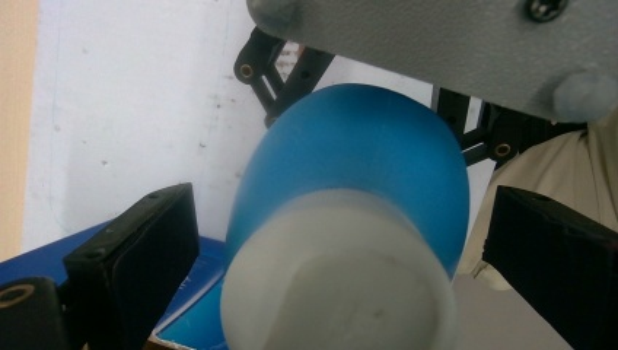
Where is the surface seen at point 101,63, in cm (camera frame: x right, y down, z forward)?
(-22.4, -12.1, 33.8)

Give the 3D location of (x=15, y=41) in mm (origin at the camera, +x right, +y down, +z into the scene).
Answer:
(-319, -145, 342)

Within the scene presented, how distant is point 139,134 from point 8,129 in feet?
0.517

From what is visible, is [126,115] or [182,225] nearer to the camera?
[182,225]

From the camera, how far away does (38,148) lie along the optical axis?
0.361 m

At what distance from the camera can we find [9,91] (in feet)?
1.156

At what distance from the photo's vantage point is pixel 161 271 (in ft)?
0.258

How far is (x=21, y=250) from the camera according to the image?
38.7 cm

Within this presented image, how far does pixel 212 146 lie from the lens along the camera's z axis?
0.345 metres

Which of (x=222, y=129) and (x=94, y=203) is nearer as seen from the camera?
(x=222, y=129)

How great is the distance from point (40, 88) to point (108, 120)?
3.32 inches

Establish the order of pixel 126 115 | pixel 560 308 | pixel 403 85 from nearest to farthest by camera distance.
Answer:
pixel 560 308 < pixel 403 85 < pixel 126 115

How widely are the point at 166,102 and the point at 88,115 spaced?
94 mm

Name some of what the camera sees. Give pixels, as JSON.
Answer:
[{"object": "white cap", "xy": [338, 292]}]

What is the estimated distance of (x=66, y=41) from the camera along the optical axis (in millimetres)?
337

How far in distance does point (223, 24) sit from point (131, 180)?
7.90 inches

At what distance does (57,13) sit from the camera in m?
0.332

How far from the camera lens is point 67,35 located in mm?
335
